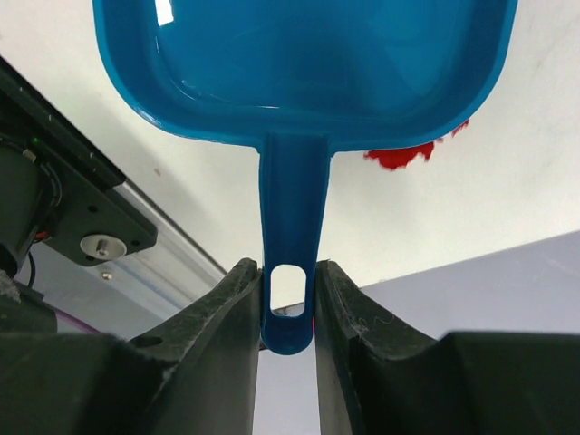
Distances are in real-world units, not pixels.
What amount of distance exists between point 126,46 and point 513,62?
0.590 feet

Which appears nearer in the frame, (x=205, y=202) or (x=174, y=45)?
(x=174, y=45)

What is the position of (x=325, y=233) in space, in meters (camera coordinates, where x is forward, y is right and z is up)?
(0.292, 0.027, -0.012)

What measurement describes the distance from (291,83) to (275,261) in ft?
0.19

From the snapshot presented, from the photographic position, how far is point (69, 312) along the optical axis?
14.11 inches

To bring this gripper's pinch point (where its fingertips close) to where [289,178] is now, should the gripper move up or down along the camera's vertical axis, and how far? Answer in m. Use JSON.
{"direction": "up", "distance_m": 0.030}

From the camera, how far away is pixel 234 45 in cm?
12.6

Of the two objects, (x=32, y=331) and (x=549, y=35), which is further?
(x=549, y=35)

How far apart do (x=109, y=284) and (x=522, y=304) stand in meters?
0.36

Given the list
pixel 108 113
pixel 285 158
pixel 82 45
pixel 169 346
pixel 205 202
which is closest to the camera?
pixel 169 346

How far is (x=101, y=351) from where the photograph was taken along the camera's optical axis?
0.04 meters

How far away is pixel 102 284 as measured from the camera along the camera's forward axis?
0.33m

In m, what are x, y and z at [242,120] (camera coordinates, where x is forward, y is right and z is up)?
(0.124, -0.015, 0.030)

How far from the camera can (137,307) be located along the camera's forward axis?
36.1cm

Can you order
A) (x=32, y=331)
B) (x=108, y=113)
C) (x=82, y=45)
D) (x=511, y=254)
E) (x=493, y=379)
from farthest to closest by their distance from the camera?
1. (x=511, y=254)
2. (x=108, y=113)
3. (x=82, y=45)
4. (x=32, y=331)
5. (x=493, y=379)

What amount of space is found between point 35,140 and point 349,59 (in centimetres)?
16.4

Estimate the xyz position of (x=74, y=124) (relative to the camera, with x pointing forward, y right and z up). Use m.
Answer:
(0.206, -0.113, 0.049)

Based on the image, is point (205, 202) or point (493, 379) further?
point (205, 202)

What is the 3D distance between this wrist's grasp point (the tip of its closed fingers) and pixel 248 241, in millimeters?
148

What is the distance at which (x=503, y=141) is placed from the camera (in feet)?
0.76

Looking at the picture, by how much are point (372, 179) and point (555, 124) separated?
0.362ft

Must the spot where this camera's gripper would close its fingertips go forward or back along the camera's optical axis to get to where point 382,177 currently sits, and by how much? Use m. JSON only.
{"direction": "forward", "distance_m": 0.101}

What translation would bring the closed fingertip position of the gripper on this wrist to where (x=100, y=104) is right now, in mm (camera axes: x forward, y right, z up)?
(49, -94, 75)

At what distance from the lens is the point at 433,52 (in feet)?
0.42

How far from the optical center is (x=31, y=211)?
0.611ft

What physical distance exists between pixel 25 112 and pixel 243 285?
0.16m

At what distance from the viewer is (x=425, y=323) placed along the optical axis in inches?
14.64
